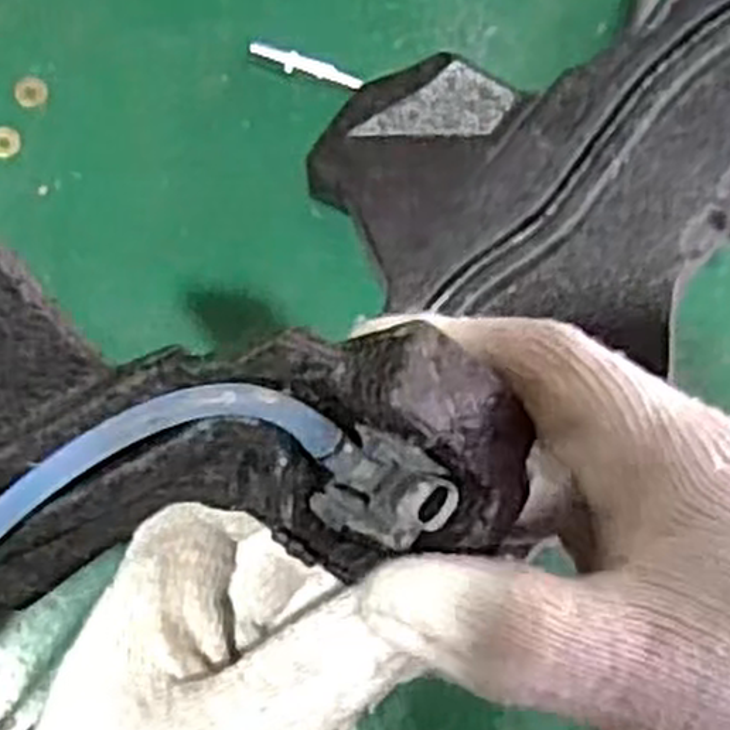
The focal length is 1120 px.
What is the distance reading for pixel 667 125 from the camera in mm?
544

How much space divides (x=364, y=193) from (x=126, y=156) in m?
0.151

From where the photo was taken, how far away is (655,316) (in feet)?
1.763

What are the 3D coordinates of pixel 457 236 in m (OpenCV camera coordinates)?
(0.046, -0.063, 0.566)

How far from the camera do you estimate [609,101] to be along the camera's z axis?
55.4 cm

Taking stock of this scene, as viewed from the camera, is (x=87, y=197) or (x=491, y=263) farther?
(x=87, y=197)

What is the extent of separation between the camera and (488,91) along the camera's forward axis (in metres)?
0.596

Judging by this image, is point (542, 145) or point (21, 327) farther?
point (542, 145)

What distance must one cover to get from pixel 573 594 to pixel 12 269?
16.0 centimetres

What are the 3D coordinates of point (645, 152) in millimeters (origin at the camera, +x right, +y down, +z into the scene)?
(133, -101, 547)

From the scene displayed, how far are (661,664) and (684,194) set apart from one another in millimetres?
341

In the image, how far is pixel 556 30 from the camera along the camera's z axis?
70.6 centimetres

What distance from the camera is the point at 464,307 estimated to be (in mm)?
562

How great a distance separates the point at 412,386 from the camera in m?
0.263

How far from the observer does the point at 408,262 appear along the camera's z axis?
0.578 meters

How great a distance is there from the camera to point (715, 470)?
0.257 metres

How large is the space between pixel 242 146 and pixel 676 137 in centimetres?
24.9

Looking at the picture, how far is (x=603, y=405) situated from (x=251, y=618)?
0.122 metres

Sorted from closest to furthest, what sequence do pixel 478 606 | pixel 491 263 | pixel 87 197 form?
pixel 478 606
pixel 491 263
pixel 87 197

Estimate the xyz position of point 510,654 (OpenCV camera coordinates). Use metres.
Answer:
(0.031, 0.063, 0.242)

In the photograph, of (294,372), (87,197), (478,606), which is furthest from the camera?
(87,197)

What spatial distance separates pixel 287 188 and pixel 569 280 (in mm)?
193

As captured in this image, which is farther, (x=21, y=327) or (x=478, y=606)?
(x=21, y=327)
